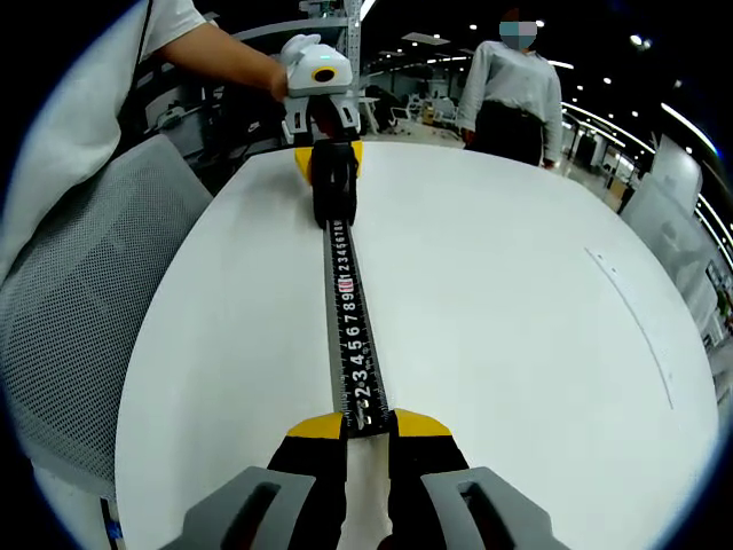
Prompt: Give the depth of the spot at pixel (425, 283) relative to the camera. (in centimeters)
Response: Approximately 19.2 centimeters.

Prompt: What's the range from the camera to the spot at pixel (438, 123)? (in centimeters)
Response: The depth is 396.3 centimeters.

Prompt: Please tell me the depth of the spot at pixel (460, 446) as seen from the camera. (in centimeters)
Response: It's about 11.1 centimeters away.

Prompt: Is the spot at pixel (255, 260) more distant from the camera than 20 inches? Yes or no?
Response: No.

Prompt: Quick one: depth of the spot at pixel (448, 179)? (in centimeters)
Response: Estimated at 35.4 centimeters.

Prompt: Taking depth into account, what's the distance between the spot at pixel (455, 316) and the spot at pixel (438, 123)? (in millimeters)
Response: About 5288 millimeters.

